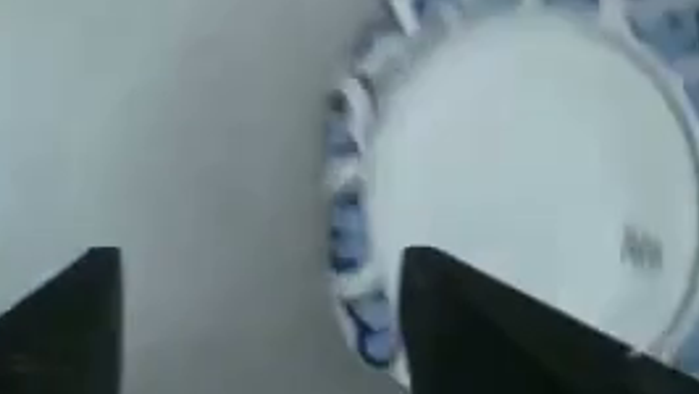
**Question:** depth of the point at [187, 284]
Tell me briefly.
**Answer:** I'd say 0.260 meters.

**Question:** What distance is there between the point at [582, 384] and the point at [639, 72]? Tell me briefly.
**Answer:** Approximately 0.265 meters.

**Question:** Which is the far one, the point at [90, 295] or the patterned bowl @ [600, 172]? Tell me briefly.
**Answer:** I think the patterned bowl @ [600, 172].

